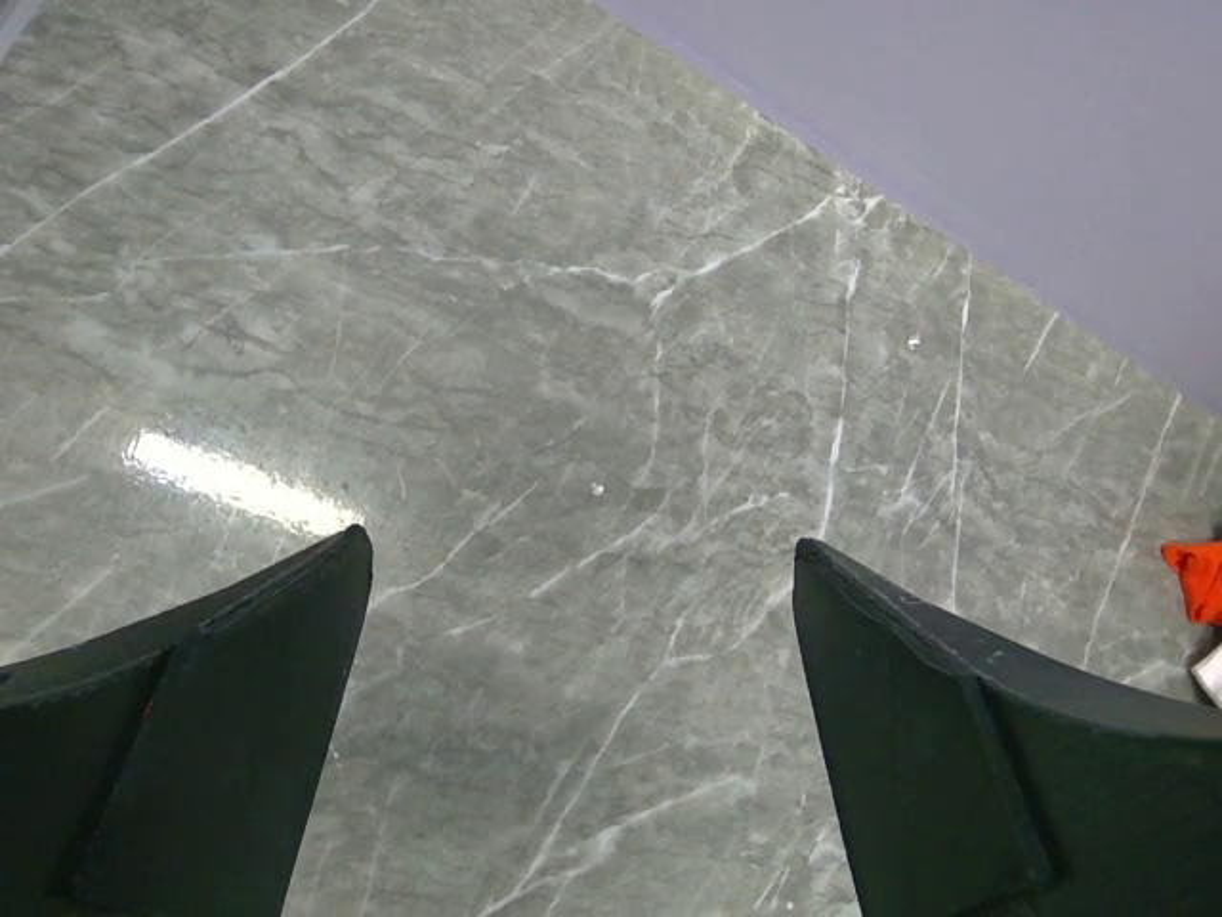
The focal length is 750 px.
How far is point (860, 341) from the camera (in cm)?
48.5
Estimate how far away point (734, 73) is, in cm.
46.6
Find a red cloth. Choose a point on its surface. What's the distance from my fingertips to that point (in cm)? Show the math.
Where the fingertips would meet: at (578, 552), depth ≈ 14.9 cm
Red cloth: at (1198, 562), depth ≈ 56.7 cm
Ahead = object depth - fingertip depth = 56.7 - 14.9 = 41.8 cm
Right of the fingertips ≈ 45.8 cm
Down from the fingertips ≈ 5.8 cm
Straight-line distance = sqrt(ahead^2 + right^2 + down^2) = sqrt(41.8^2 + 45.8^2 + 5.8^2) = 62.3 cm
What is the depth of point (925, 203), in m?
0.512
